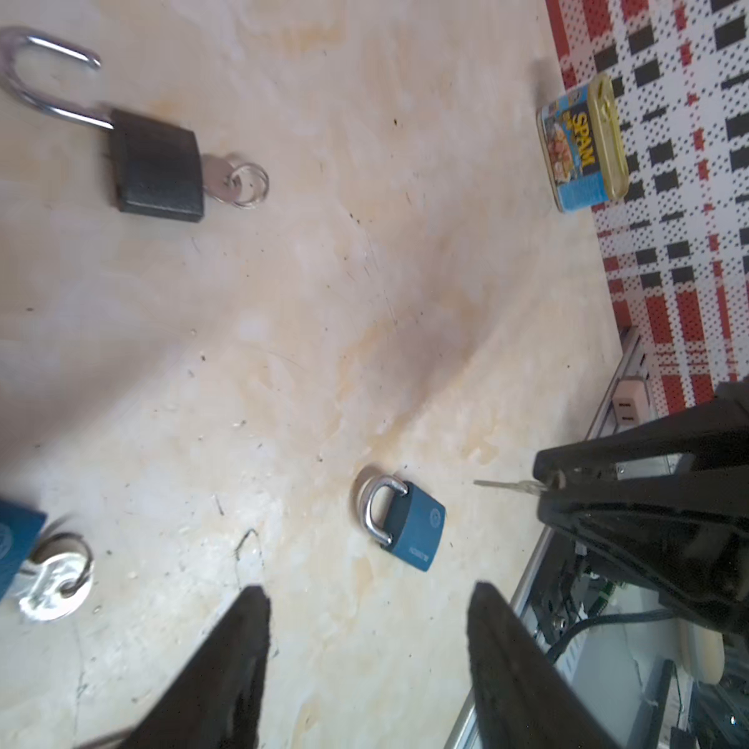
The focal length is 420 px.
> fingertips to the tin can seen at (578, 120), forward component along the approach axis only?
35.9 centimetres
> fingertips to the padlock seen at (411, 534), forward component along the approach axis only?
10.8 centimetres
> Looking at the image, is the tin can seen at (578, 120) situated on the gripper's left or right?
right
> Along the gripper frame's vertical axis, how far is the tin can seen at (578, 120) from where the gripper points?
up: 10.5 centimetres
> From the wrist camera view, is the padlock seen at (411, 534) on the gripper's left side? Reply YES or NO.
NO
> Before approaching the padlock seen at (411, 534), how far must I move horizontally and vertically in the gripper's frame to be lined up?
right: 2.6 centimetres, then down: 9.2 centimetres
